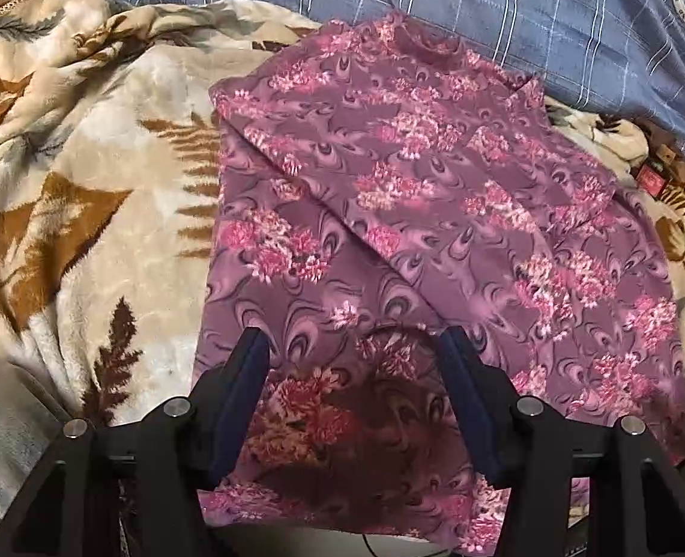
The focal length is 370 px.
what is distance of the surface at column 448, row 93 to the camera 37.2 centimeters, roughly.
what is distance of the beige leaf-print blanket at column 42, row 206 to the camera 18.3 centimeters, roughly.
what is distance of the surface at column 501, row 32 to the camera 39.9 centimeters, roughly.
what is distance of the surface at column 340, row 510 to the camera 17.4 centimeters, roughly.
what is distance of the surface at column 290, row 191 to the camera 21.7 centimeters, roughly.
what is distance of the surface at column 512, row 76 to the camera 41.1 centimeters, roughly.
